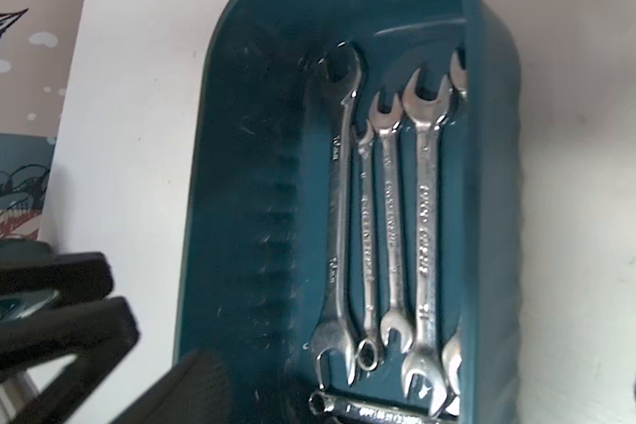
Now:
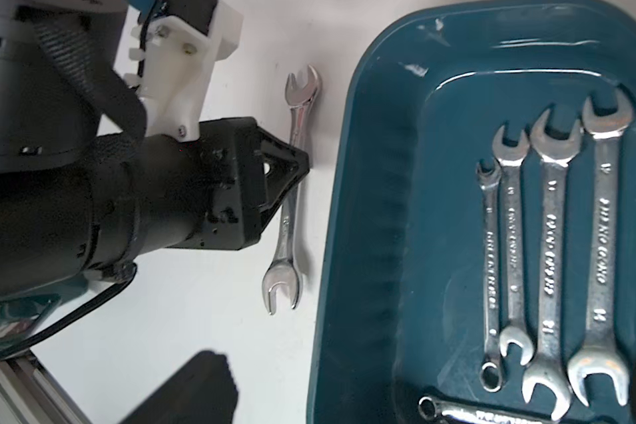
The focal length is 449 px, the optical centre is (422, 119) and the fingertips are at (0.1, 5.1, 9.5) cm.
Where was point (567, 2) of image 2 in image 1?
out of view
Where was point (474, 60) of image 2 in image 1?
[354, 22]
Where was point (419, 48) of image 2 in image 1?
[281, 10]
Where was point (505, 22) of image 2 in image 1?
out of view
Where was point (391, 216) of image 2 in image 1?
[276, 200]
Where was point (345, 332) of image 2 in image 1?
[222, 325]
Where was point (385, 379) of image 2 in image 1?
[276, 374]
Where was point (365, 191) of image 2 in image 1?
[239, 171]
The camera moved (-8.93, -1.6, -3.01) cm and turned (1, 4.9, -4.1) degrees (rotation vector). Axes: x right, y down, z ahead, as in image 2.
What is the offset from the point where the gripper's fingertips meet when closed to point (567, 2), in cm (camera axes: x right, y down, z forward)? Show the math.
In image 1: out of view, so can't triangulate
Depth by eye ≈ 20.3 cm
Right of the camera ≈ 6.6 cm
Down from the camera ≈ -4.9 cm
Offset = (right, down, depth) − fingertips = (6.6, -4.9, 20.3) − (0.1, 5.1, 9.5) = (6.5, -10.0, 10.8) cm
If I closed now, would that point be between the fingertips? no
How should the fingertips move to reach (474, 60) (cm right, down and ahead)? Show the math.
In image 1: (354, 22)
Lens distortion: small
With the camera's turn undone = (354, 22) rotated by (-1, -4.9, 4.1) degrees = (321, 23)
Disparity in x = 321 − 474 = -153 px
Pixels from centre = 321 − 422 = -101 px
Depth = (focal length × move right − pixels from centre × move ahead) ÷ disparity = (449 × (-8.93) − (-101) × (-3.01)) ÷ (-153) = (-4009.57 − 304.01) ÷ (-153) = -4313.58 ÷ (-153) = 28.2 cm
Right of the camera ≈ 3.3 cm
Down from the camera ≈ -3.4 cm
Offset = (right, down, depth) − fingertips = (3.3, -3.4, 28.2) − (0.1, 5.1, 9.5) = (3.2, -8.5, 18.7) cm
If I closed now, would that point be between the fingertips? no
